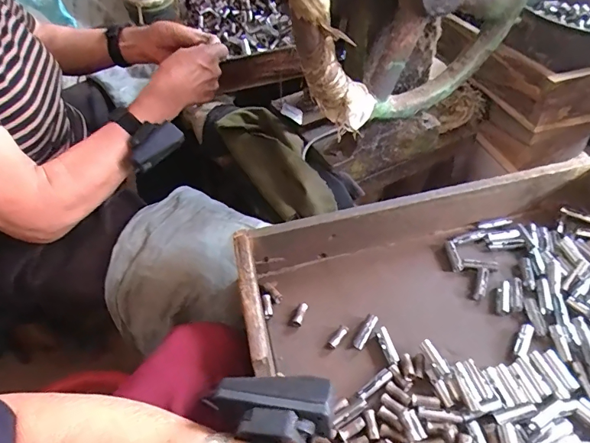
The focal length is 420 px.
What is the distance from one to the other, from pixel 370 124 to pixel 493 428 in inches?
16.92

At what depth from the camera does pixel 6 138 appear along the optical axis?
0.461m

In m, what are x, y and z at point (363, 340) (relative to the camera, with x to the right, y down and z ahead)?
(0.071, 0.123, 0.440)

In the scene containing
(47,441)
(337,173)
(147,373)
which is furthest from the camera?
(337,173)

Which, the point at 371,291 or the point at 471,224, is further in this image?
the point at 471,224

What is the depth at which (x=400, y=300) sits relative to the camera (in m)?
0.467

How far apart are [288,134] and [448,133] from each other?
0.297 m

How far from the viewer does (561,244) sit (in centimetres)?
47.9

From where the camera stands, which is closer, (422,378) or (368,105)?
(422,378)

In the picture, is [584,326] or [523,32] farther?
[523,32]

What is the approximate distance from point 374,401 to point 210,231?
0.284 m

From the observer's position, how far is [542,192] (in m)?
0.519

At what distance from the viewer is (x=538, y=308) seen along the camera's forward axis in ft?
1.453

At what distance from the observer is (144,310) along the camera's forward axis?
579mm

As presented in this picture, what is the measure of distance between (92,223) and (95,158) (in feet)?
0.311

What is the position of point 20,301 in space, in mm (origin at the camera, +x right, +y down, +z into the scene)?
(-408, 119, 631)

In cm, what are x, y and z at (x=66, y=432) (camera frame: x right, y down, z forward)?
(-13.6, 12.6, 25.2)

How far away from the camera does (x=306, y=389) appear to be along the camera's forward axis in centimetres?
25.5

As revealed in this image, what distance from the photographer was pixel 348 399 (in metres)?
0.404

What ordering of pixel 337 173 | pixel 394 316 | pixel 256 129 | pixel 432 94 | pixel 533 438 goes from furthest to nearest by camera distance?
pixel 256 129, pixel 337 173, pixel 432 94, pixel 394 316, pixel 533 438

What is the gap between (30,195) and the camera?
0.470 metres

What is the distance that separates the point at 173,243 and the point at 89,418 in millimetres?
301

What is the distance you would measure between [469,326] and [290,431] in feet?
0.912
